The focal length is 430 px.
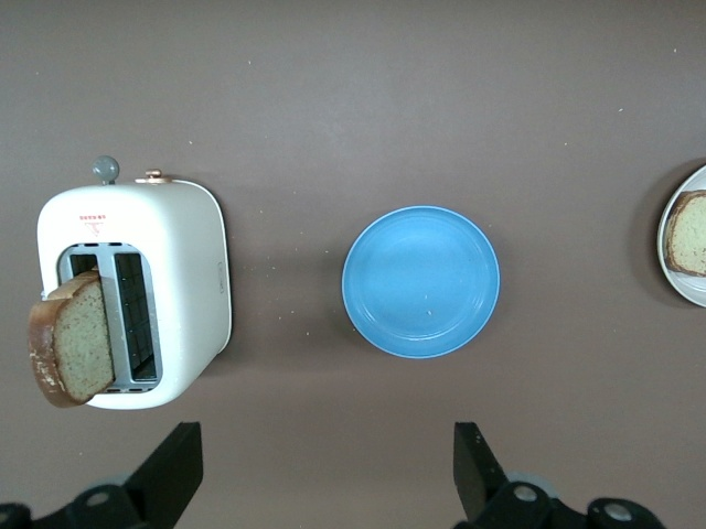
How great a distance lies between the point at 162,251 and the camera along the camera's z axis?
0.396 meters

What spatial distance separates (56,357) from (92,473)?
396 mm

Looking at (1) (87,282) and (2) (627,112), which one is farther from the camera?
(2) (627,112)

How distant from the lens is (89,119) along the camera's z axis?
521mm

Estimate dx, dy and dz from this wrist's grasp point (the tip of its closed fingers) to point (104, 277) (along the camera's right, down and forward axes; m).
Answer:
(-0.228, -0.055, 0.236)

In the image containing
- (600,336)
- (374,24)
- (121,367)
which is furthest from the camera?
(600,336)

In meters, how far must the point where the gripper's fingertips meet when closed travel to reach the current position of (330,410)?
0.460

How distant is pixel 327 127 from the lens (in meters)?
0.523

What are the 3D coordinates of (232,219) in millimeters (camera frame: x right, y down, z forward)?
(-159, -63, 547)

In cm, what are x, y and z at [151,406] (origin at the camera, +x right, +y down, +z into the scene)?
(-20.6, 13.8, 42.7)

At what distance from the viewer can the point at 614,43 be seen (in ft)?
1.648

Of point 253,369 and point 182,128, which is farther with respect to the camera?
point 253,369

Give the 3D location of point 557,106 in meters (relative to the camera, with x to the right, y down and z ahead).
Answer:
(0.245, -0.199, 0.517)

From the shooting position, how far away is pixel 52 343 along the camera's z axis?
33.9 cm

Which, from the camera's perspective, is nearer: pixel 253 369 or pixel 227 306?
pixel 227 306

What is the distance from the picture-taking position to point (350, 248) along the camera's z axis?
0.545m

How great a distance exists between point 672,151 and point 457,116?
0.897 ft

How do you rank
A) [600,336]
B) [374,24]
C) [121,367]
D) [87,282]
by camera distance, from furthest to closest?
[600,336] → [374,24] → [121,367] → [87,282]

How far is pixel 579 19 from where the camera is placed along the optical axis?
497mm

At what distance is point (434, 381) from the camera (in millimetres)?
593

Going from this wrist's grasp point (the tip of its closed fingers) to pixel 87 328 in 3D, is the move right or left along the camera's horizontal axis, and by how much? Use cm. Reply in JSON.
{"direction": "left", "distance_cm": 23.3}

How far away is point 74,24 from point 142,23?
8.0 centimetres

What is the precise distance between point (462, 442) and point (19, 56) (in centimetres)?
65.0

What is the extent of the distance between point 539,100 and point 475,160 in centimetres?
10.3

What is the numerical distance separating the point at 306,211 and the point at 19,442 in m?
0.540

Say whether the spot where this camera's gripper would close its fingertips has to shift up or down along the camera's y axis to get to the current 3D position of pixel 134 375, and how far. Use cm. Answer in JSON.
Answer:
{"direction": "down", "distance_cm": 4.6}

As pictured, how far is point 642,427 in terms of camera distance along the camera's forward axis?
1.987 ft
